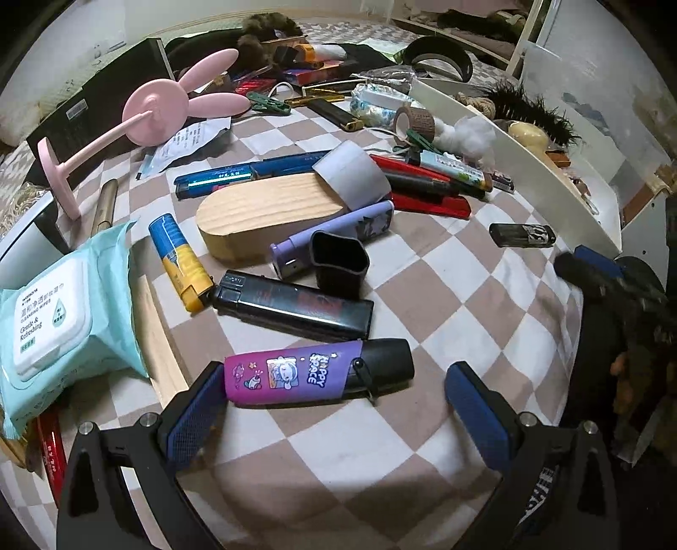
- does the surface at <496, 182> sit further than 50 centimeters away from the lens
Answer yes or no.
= no
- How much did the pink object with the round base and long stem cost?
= I can't tell its price from the photo.
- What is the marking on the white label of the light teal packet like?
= The white label has dark printed writing and a small drop-shaped symbol.
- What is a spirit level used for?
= A spirit level is used to check whether a surface is perfectly horizontal or vertical.
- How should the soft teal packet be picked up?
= Grip it gently, without squeezing hard.
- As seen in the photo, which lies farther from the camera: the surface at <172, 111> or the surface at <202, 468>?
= surface at <172, 111>
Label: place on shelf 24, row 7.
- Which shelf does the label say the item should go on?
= The label says it should go on shelf 24.
